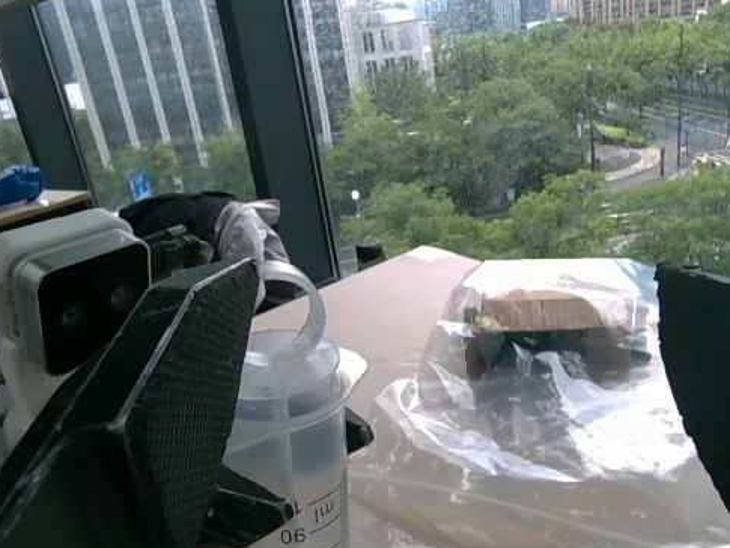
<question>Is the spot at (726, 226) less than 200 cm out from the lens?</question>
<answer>Yep</answer>
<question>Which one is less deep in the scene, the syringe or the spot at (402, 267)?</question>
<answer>In the depth comparison of the syringe and the spot at (402, 267), the closer one is the syringe.</answer>
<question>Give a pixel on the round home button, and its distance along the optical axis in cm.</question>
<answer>I don't see the round home button anywhere in the frame.</answer>
